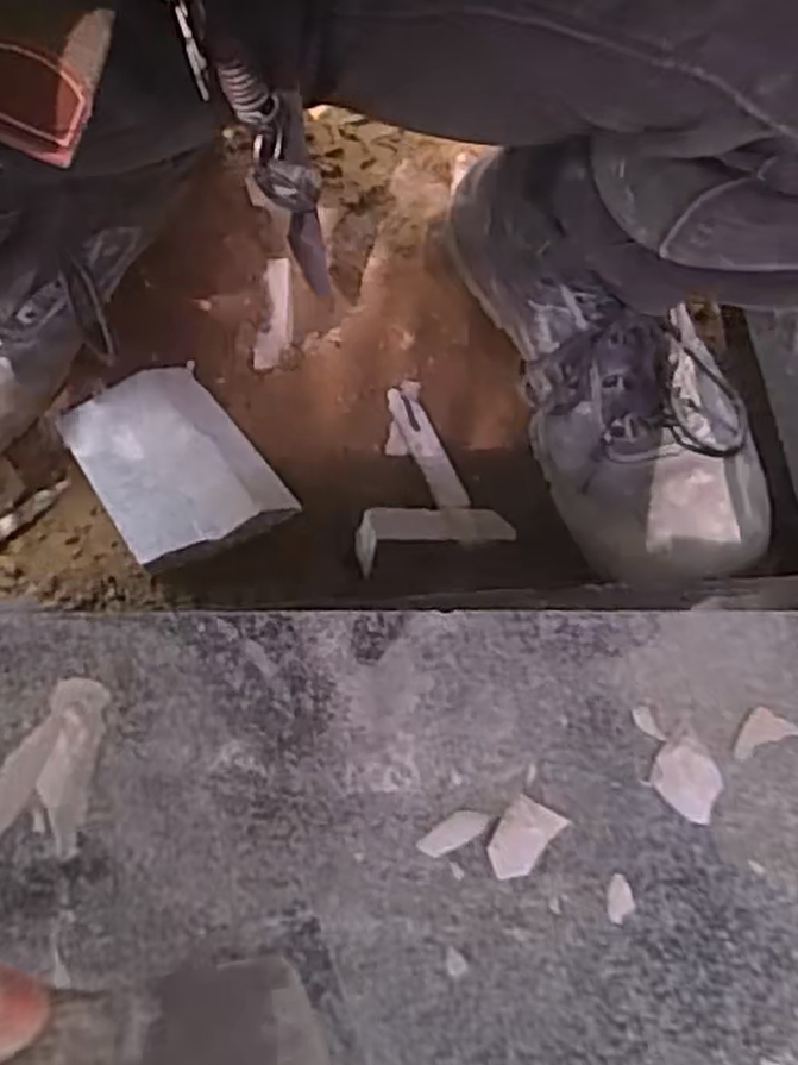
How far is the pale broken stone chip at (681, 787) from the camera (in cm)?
28.1
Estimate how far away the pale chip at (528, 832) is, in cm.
27.5
